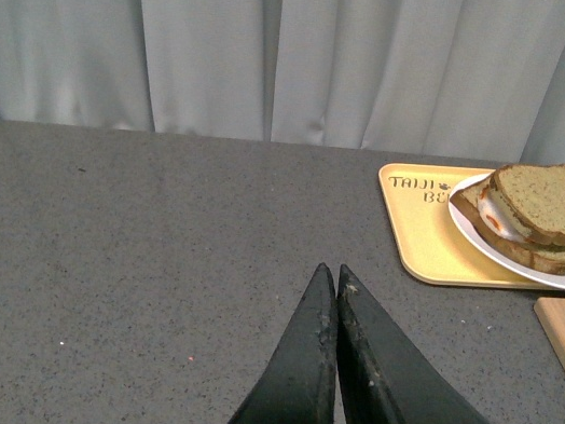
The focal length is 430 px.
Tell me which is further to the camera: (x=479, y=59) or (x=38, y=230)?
(x=479, y=59)

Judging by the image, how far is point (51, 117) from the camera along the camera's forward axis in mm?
691

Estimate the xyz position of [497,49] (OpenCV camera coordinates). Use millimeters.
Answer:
(291, -220, 568)

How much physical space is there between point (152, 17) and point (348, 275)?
585mm

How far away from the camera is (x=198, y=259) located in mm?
467

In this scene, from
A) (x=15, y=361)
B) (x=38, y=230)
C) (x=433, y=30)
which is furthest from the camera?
(x=433, y=30)

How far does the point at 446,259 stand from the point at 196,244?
28.3 centimetres

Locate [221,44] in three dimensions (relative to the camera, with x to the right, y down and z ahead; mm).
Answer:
(-84, -231, 589)

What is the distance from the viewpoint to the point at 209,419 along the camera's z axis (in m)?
0.331

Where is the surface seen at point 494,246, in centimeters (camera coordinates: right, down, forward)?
(23.6, 3.8, 47.6)

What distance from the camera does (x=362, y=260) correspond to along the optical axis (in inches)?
18.91

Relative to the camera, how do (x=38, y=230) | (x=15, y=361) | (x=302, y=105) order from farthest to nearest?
(x=302, y=105)
(x=38, y=230)
(x=15, y=361)

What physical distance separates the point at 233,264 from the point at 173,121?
0.314 metres

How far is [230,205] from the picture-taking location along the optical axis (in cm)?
54.8

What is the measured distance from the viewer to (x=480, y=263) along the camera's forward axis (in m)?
0.485

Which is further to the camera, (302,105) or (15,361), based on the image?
(302,105)

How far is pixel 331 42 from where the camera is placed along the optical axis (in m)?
0.574

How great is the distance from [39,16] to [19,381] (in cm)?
49.0

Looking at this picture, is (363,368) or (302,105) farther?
(302,105)

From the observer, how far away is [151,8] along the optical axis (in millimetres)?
564

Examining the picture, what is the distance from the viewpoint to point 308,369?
0.218ft

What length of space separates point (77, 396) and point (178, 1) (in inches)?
18.61

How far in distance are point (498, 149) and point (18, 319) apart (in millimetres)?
669
